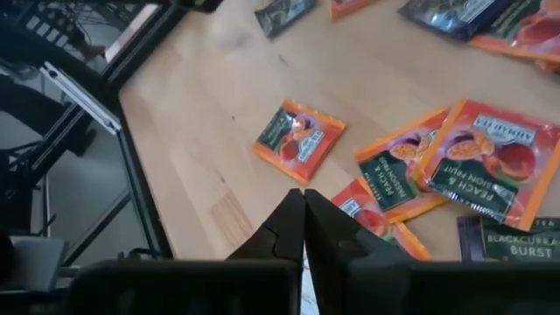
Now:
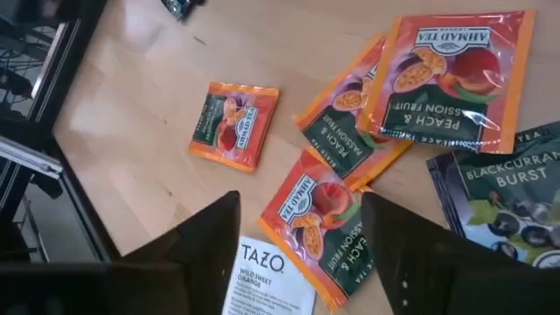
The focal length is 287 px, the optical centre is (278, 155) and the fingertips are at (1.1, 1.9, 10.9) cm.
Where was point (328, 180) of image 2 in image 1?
[371, 209]
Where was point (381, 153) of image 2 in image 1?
[421, 200]
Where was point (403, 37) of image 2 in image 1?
[464, 116]
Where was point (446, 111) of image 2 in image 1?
[485, 184]
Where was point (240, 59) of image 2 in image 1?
[316, 87]
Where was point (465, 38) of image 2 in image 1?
[513, 134]
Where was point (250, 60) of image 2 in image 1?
[325, 91]
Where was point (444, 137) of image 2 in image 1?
[477, 203]
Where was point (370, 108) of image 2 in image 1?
[423, 163]
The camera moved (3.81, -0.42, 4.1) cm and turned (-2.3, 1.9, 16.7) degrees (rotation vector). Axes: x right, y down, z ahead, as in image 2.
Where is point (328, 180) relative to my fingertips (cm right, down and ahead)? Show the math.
Match in image 1: (371, 209)
Lens distortion: small
Without the rotation = (371, 209) rotated by (2.3, -1.9, -16.7) degrees = (370, 170)
Parallax in x = 370 - 328 = 42 px
Pixels from centre = 370 - 278 = 92 px
Depth = (focal length * move right - pixels from centre * move ahead) / parallax = (287 * 3.81 - 92 * 4.1) / 42 = (1093.47 - 377.2) / 42 = 716.27 / 42 = 17.1 cm
Right of the camera = (x - centre x) * depth / focal length = (328 - 278) * 17.1 / 287 = 3.0 cm
Down from the camera = (y - centre y) * depth / focal length = (180 - 155) * 17.1 / 287 = 1.5 cm
Offset = (right, down, depth) - fingertips = (3.0, 1.5, 17.1) - (1.1, 1.9, 10.9) = (1.9, -0.4, 6.2) cm
Is that point where the fingertips would close? no
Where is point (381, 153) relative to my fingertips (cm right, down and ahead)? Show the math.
Match in image 1: (421, 200)
Lens distortion: small
Without the rotation = (421, 200) rotated by (2.3, -1.9, -16.7) degrees = (414, 147)
Parallax in x = 414 - 381 = 33 px
Pixels from centre = 414 - 278 = 136 px
Depth = (focal length * move right - pixels from centre * move ahead) / parallax = (287 * 3.81 - 136 * 4.1) / 33 = (1093.47 - 557.6) / 33 = 535.87 / 33 = 16.2 cm
Right of the camera = (x - centre x) * depth / focal length = (381 - 278) * 16.2 / 287 = 5.8 cm
Down from the camera = (y - centre y) * depth / focal length = (153 - 155) * 16.2 / 287 = -0.1 cm
Offset = (right, down, depth) - fingertips = (5.8, -0.1, 16.2) - (1.1, 1.9, 10.9) = (4.7, -2.0, 5.3) cm
Is that point where the fingertips would close? no
